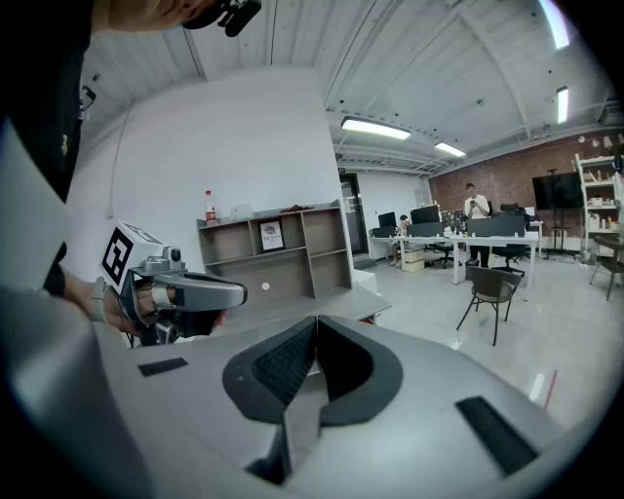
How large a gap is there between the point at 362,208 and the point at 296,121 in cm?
354.9

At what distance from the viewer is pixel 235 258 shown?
33.52 inches

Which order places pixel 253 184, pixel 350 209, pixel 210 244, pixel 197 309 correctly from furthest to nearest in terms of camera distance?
pixel 350 209 → pixel 253 184 → pixel 210 244 → pixel 197 309

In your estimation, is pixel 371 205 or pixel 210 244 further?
pixel 371 205

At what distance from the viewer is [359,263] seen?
12.974ft

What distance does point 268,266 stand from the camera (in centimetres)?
97.6

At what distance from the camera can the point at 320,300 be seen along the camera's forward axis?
0.890m

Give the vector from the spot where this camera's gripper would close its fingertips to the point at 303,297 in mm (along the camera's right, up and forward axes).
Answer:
(-75, -296, 863)

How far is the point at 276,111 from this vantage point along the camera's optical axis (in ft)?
3.032

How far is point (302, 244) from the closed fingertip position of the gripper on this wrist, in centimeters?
91.1

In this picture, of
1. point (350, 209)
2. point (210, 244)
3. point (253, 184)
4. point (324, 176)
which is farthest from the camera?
point (350, 209)

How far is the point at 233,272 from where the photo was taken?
924 millimetres

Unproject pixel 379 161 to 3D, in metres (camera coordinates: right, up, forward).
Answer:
(1.834, 2.443, 3.720)

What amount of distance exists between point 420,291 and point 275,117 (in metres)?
2.839

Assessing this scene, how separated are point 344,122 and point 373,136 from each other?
1.469m

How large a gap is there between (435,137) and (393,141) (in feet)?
3.461

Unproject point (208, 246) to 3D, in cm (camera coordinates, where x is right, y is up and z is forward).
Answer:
(-69.0, 0.1, 82.7)

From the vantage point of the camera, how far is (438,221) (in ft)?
6.856

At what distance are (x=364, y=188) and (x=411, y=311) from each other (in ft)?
11.916

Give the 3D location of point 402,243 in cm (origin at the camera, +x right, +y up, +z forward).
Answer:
(191.4, 6.9, 301.4)

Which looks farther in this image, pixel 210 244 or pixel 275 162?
pixel 275 162

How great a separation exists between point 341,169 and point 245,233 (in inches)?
120.24

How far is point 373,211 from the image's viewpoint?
13.983ft

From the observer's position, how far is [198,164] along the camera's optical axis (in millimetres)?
828

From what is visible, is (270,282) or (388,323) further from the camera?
(388,323)

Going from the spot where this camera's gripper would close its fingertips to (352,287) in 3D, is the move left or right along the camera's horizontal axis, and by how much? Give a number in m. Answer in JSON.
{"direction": "right", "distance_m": 0.258}

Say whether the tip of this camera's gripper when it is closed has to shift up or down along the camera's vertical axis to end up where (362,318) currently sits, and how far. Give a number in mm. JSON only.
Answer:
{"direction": "down", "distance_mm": 287}
